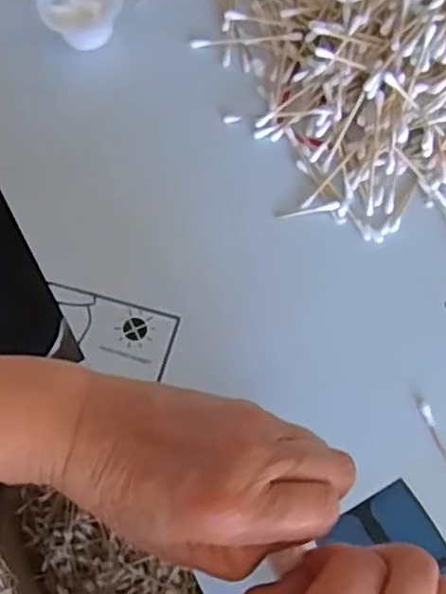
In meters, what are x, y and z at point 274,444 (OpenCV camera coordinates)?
(0.020, 0.059, 0.294)

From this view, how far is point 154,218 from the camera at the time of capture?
45.4cm

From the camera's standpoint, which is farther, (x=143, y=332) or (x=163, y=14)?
(x=163, y=14)

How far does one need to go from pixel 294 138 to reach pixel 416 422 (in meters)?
0.191

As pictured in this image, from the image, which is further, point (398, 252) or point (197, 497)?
point (398, 252)

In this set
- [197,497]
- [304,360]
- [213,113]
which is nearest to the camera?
[197,497]

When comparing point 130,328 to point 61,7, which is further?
point 61,7

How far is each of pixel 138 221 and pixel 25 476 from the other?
0.204 meters

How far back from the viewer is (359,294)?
1.444 ft

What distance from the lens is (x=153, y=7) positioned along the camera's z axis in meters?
0.502

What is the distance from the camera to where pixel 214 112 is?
0.477 metres

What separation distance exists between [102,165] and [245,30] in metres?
0.132

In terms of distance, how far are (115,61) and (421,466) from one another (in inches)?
12.54

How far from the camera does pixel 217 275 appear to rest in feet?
1.450

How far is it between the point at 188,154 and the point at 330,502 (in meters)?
0.254

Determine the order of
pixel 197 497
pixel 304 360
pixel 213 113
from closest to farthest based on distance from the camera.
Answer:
pixel 197 497
pixel 304 360
pixel 213 113

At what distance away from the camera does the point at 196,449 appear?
0.285 m

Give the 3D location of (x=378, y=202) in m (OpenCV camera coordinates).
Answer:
(0.095, -0.057, 0.456)

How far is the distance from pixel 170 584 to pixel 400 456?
416mm

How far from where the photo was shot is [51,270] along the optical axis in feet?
1.448

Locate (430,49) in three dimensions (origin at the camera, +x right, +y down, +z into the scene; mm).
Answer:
(116, -139, 423)

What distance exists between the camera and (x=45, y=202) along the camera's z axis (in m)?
0.456

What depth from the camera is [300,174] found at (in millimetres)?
463
